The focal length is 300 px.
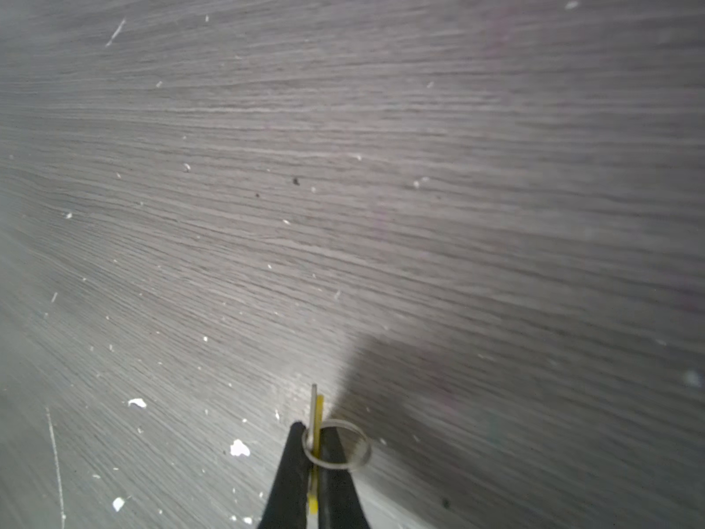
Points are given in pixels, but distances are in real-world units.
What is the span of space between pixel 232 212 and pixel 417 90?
0.296 ft

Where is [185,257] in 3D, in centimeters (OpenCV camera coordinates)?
(-8.8, -0.3, 14.3)

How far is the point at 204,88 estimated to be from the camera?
143 millimetres

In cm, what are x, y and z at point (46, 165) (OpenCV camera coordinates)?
(-23.5, -7.2, 19.7)

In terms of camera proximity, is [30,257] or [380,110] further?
[30,257]

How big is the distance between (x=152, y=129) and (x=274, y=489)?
179 mm

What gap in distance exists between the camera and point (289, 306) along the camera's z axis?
122 mm

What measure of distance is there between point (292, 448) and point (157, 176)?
0.496ft

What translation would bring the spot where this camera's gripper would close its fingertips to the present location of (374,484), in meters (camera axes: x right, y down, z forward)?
(0.022, 0.023, 0.015)

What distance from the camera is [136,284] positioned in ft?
0.51

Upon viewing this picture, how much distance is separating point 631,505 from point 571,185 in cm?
8.0

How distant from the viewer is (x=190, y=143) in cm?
14.5

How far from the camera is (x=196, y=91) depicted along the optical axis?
0.14 metres

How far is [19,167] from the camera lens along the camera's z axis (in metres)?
0.21

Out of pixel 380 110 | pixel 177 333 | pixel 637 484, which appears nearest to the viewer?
pixel 637 484

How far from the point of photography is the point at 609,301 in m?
0.09

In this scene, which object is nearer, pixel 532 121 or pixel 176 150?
pixel 532 121

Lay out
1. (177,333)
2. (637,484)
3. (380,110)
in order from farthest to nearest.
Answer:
(177,333), (380,110), (637,484)

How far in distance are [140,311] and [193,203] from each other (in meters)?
0.07

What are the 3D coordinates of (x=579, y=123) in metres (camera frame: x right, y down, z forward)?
(0.063, -0.037, 0.094)

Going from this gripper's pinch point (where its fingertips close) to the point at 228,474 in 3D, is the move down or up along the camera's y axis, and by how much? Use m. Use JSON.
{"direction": "down", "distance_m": 0.040}

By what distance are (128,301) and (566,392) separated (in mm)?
204

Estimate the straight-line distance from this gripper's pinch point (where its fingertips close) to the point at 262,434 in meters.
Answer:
0.04

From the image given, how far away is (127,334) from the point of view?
15.7cm

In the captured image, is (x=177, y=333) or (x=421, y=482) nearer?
(x=421, y=482)

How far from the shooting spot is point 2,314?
8.49 inches

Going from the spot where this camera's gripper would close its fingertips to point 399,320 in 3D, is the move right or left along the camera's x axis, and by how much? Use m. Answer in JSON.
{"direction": "right", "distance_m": 0.030}
